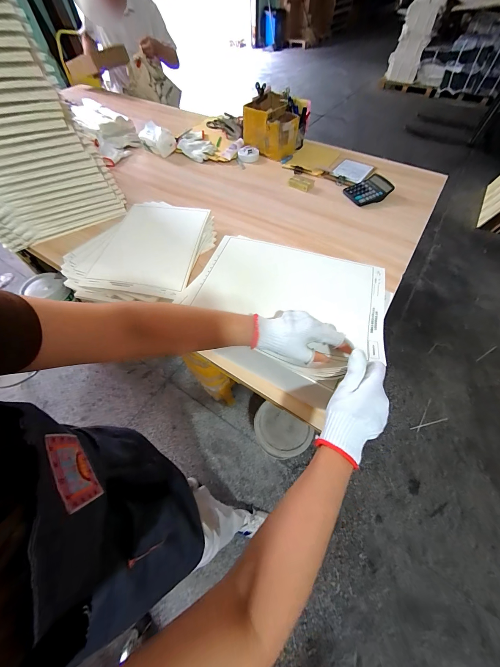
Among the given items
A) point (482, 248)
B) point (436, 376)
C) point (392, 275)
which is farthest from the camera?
point (482, 248)

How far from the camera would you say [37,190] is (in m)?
0.710

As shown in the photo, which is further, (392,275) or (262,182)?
(262,182)

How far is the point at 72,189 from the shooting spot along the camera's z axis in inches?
29.61

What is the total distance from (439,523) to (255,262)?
52.20 inches

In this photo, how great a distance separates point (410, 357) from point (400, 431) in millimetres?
455

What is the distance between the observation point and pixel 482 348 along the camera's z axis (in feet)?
4.798

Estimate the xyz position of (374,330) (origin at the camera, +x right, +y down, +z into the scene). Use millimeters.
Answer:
(228, -6, 451)

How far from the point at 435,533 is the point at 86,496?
1365mm

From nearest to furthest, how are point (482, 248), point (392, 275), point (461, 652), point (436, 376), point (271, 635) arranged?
point (271, 635) < point (392, 275) < point (461, 652) < point (436, 376) < point (482, 248)

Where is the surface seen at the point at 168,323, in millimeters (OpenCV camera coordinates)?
(-114, -15, 343)

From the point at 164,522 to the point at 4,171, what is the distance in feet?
3.113

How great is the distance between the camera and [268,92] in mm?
1089

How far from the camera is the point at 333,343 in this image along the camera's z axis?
1.260 ft

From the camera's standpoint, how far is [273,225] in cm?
83.2

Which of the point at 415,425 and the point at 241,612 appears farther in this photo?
the point at 415,425

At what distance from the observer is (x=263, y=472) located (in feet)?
3.796

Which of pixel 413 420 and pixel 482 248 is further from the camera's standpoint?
pixel 482 248

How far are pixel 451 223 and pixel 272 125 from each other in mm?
1955

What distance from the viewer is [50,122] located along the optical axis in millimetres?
626

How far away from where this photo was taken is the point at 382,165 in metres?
1.033

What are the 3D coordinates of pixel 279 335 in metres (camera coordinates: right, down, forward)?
(0.047, 0.004, 0.389)

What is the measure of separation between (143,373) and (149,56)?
2.111 metres
